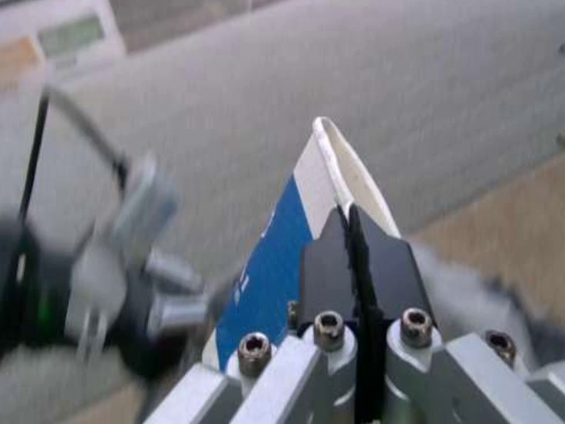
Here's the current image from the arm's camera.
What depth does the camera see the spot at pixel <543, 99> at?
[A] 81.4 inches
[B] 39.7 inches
B

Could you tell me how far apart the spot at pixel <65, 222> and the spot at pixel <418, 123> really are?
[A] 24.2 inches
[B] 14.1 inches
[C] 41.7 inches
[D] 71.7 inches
C

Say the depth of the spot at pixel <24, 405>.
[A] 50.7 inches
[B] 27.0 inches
B

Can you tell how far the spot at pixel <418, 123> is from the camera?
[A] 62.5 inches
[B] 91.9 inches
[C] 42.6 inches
C

